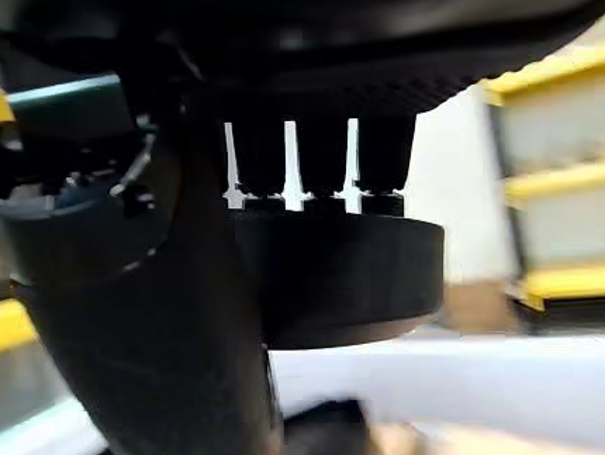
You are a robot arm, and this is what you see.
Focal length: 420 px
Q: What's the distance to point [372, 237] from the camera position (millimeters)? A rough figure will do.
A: Its depth is about 118 mm.
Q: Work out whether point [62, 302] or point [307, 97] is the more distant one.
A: Probably point [307, 97].
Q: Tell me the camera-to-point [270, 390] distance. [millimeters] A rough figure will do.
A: The depth is 110 mm.
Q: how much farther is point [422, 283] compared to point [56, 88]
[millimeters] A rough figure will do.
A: Point [422, 283] is 62 mm farther back.
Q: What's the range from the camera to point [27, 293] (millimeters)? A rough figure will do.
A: About 74 mm.
